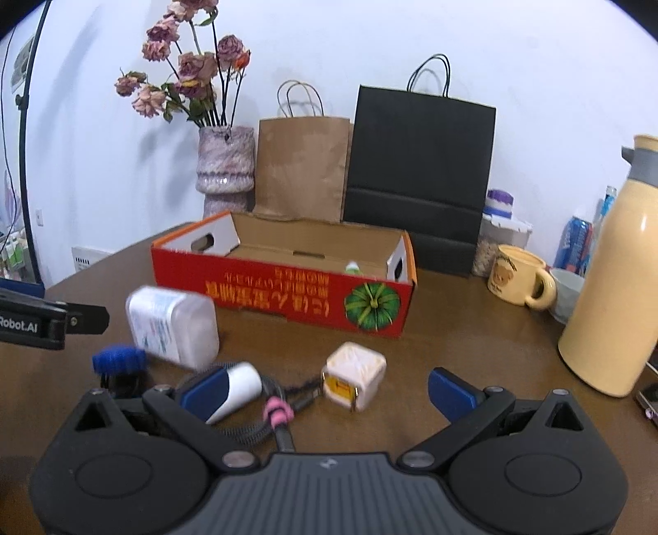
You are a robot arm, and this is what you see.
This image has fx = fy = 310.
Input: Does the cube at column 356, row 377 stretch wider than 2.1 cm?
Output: Yes.
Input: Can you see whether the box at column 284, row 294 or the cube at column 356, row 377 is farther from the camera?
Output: The box.
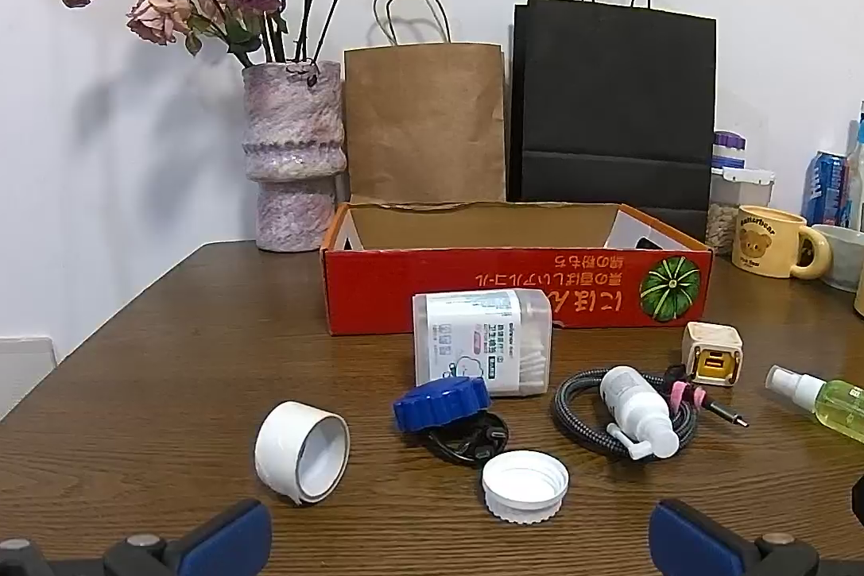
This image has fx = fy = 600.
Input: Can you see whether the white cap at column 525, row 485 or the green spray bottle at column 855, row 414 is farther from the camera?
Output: The green spray bottle.
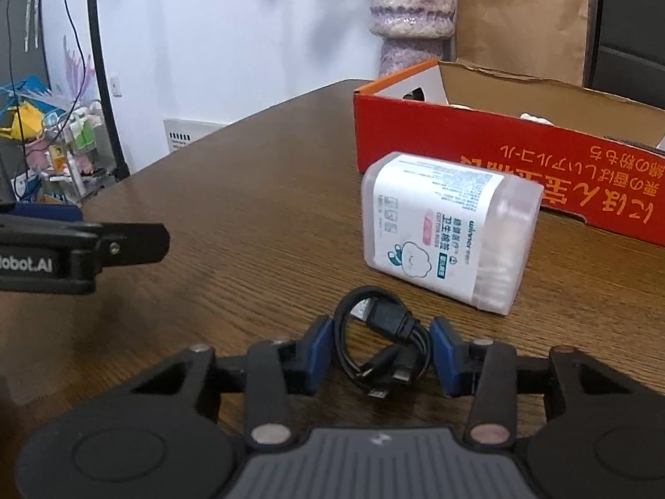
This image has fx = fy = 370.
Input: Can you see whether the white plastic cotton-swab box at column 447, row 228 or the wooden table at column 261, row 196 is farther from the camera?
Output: The wooden table.
